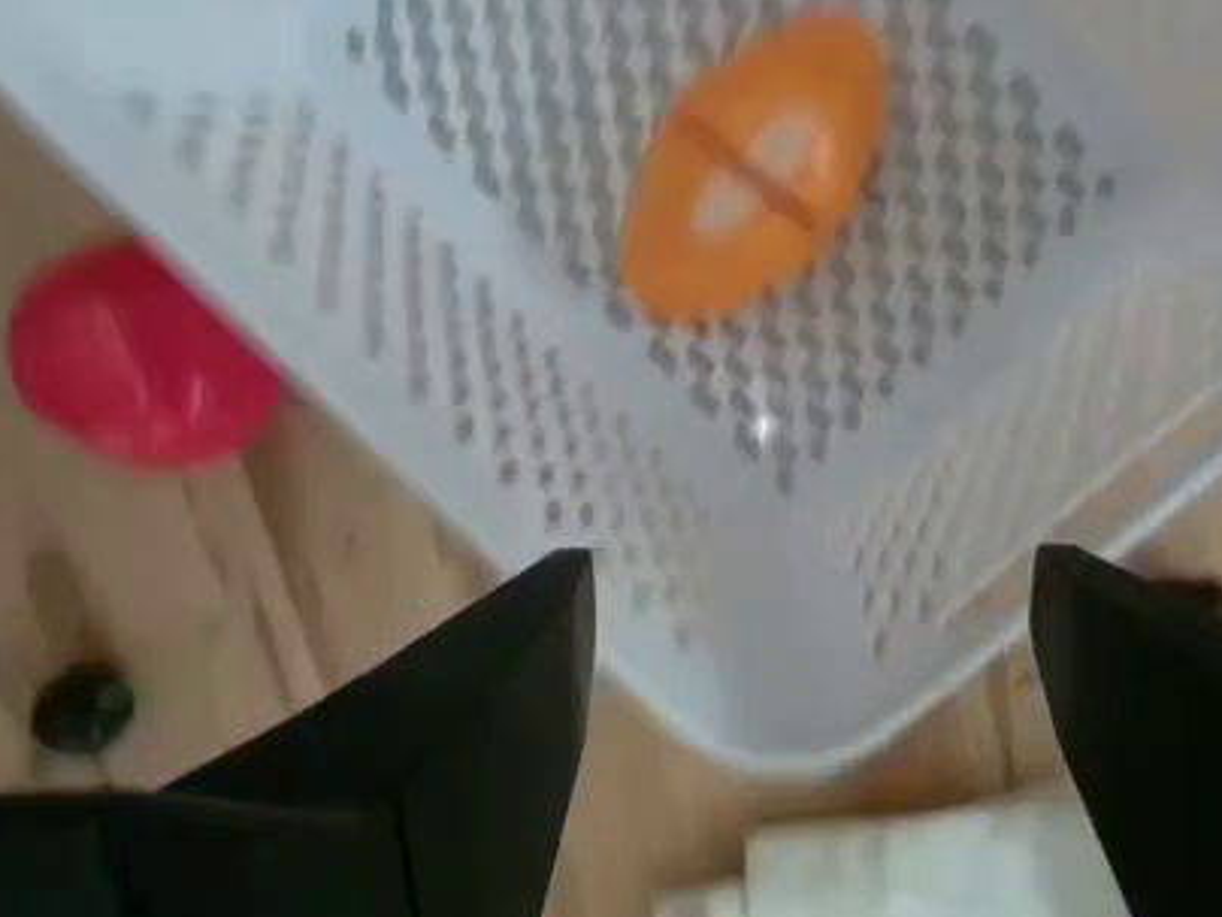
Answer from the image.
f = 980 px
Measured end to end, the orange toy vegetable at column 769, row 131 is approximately 0.07 m.
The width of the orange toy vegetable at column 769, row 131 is 0.04 m.
